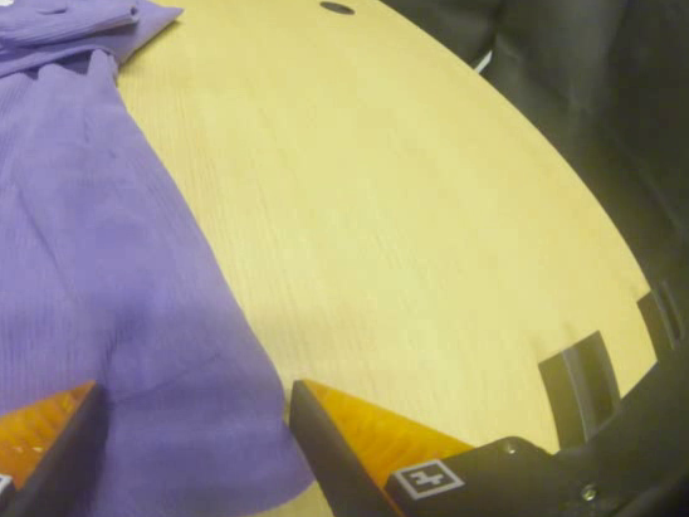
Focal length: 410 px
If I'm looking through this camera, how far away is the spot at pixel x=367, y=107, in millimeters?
319 mm.
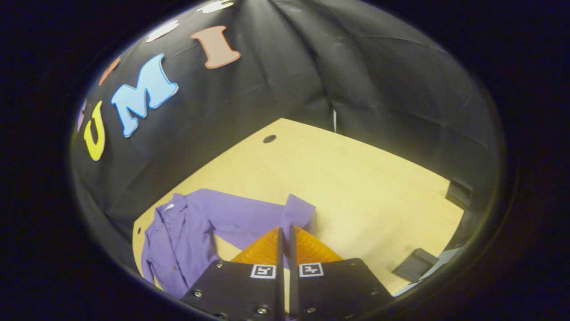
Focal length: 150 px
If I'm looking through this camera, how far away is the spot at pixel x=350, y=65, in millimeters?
388 mm.
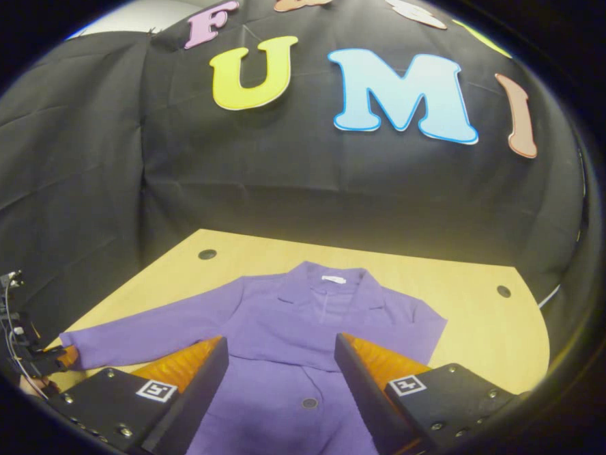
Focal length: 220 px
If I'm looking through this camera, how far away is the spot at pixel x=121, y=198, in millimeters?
661 mm.
